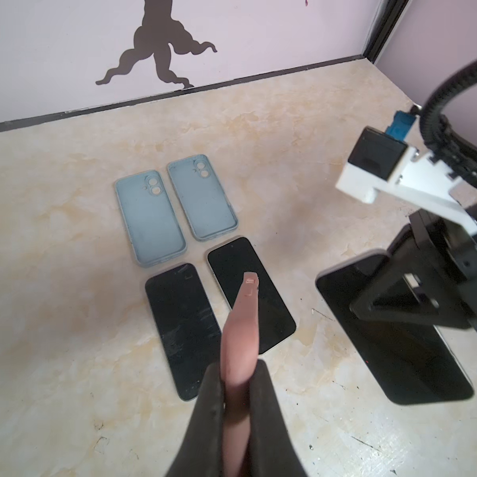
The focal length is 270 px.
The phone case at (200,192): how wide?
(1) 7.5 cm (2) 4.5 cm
(1)
